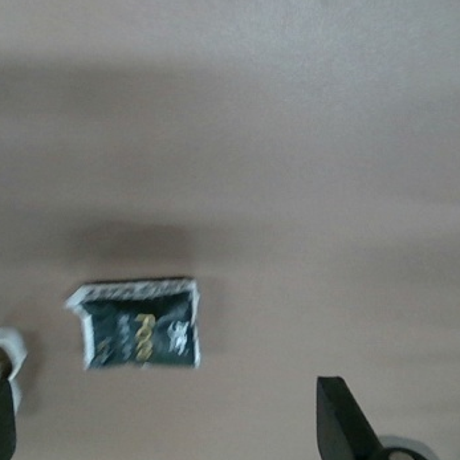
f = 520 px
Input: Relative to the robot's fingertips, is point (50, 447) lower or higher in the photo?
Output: lower
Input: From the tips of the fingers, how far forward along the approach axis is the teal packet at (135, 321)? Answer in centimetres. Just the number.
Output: 14.3
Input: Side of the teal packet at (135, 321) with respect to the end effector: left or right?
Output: left
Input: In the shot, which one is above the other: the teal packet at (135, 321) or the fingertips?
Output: the teal packet at (135, 321)
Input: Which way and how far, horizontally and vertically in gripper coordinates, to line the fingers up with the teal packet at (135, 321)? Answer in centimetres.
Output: left by 2.6; down by 2.9
